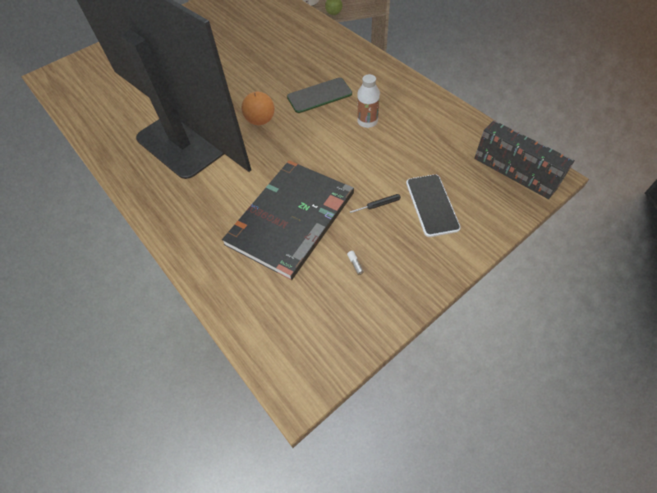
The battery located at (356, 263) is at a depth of 85 cm.
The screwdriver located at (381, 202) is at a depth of 93 cm.
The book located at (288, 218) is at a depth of 91 cm.
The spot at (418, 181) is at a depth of 96 cm.
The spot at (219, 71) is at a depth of 70 cm.
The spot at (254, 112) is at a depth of 104 cm.
